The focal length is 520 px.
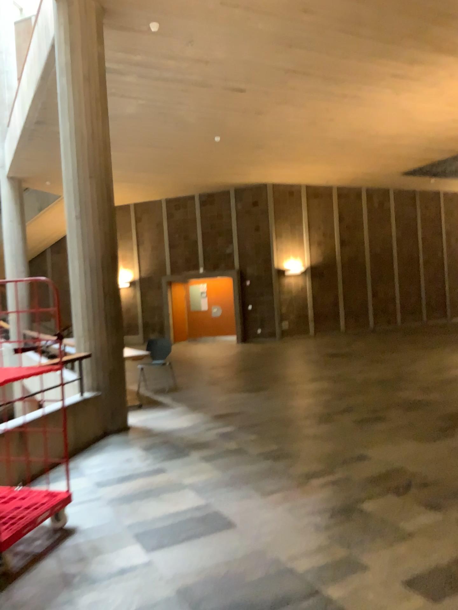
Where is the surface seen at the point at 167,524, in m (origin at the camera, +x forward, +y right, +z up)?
(3.30, -0.40, -1.42)

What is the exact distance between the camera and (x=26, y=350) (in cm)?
350

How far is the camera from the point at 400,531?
3029 millimetres

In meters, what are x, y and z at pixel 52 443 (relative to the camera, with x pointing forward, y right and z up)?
(3.49, -1.20, -0.95)

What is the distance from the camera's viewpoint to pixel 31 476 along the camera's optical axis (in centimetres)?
403

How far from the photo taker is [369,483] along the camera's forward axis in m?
3.78

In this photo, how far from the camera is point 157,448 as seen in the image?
4930mm

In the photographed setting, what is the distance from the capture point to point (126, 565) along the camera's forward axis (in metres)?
2.83

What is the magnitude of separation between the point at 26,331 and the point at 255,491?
1993 millimetres

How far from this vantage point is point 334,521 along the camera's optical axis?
10.5 feet

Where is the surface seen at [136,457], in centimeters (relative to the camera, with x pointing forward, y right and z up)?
(467, -85, -140)

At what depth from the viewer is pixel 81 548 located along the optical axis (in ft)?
10.0

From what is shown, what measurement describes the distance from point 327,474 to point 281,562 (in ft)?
4.48

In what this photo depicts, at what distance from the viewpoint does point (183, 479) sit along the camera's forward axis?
13.5 feet
